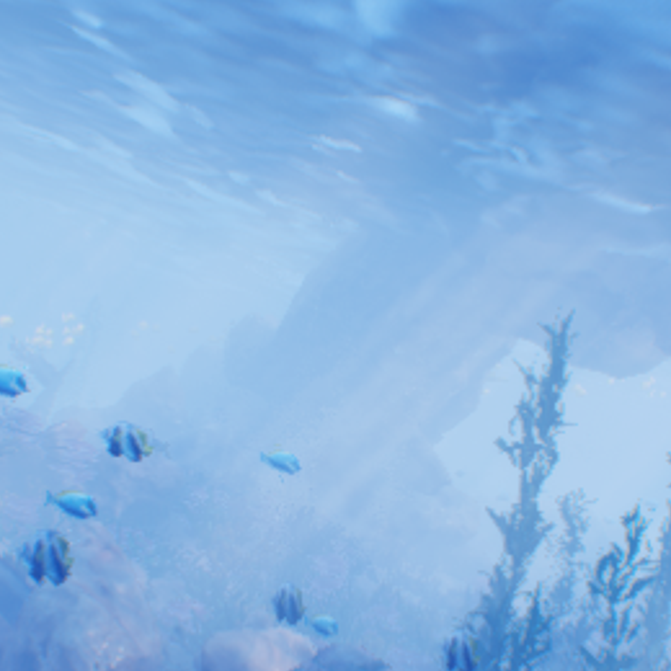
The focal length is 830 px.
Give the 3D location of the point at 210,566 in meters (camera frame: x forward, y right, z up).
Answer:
(21.07, -3.32, -6.17)

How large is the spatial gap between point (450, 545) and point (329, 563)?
469 inches

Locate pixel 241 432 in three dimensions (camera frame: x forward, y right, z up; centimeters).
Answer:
(3659, -425, -452)

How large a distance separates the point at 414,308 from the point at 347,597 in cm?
1247

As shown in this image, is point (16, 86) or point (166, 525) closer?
point (166, 525)

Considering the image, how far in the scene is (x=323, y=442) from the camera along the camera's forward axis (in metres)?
33.2

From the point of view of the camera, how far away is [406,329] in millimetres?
31542

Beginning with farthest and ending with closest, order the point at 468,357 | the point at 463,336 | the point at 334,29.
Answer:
the point at 468,357 → the point at 463,336 → the point at 334,29

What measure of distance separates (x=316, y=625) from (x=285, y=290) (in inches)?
2403

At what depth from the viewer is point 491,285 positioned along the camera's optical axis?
2997cm

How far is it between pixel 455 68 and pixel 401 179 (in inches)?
355

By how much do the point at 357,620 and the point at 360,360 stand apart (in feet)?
48.6

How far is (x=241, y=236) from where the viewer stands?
46.9 m

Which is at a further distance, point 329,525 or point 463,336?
point 463,336

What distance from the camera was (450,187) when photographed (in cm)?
2488

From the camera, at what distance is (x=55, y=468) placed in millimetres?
21236

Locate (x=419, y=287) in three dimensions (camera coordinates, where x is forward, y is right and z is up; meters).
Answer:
(32.12, 3.16, 1.59)

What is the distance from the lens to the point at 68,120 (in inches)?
1198

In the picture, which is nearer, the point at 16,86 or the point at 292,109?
the point at 292,109

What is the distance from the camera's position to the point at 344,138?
75.7ft

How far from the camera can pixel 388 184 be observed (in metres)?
26.6

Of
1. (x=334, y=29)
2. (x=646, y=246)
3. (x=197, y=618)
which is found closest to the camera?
(x=334, y=29)

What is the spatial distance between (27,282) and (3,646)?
59015 millimetres
